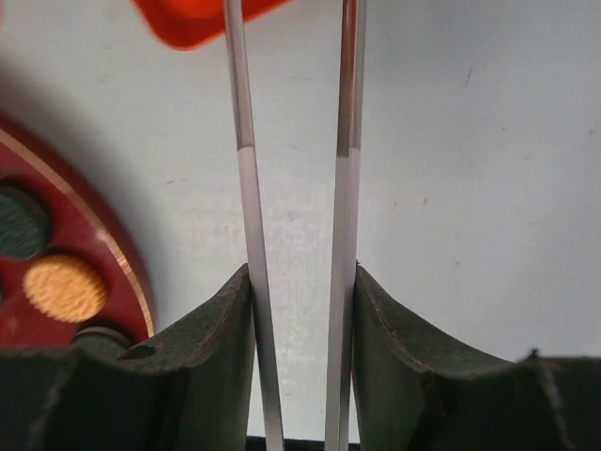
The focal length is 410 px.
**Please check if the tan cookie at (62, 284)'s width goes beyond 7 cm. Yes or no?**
no

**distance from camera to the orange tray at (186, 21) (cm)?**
18.5

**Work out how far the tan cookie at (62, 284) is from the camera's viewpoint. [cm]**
25.0

